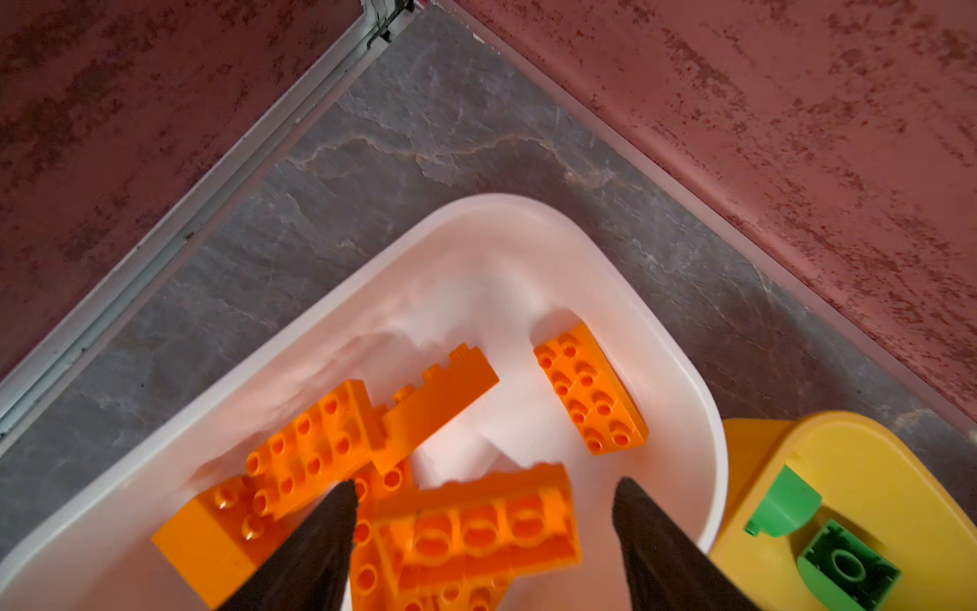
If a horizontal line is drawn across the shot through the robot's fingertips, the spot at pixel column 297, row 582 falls below it.
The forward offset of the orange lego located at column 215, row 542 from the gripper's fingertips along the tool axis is 2.0 cm.
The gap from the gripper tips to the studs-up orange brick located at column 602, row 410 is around 10.0 cm.
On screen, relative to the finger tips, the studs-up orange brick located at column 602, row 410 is higher.
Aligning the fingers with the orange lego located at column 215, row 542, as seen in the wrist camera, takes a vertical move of 4.8 cm down.
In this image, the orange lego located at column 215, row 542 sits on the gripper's left.
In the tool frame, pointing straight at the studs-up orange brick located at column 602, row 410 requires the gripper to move down.
